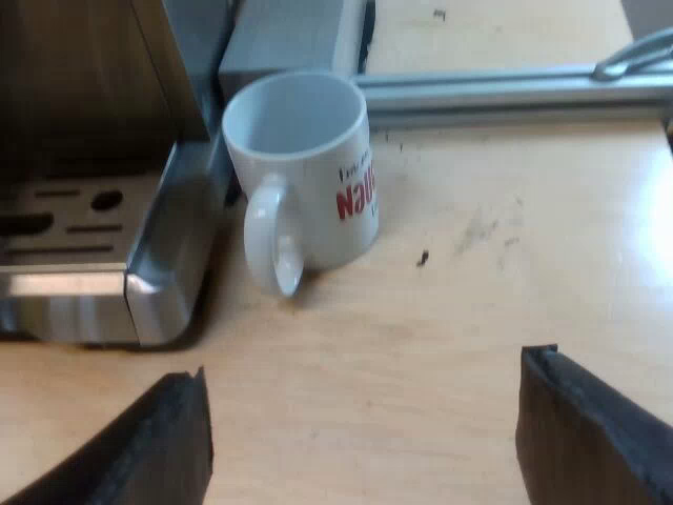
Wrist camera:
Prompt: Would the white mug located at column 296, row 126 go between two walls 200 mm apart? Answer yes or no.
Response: yes

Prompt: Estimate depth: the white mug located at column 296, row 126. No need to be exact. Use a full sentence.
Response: Seen from the camera, the white mug located at column 296, row 126 lies at a depth of 403 mm.

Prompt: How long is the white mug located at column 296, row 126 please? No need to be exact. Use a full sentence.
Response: The true length of the white mug located at column 296, row 126, not its pixel size, is 119 mm.

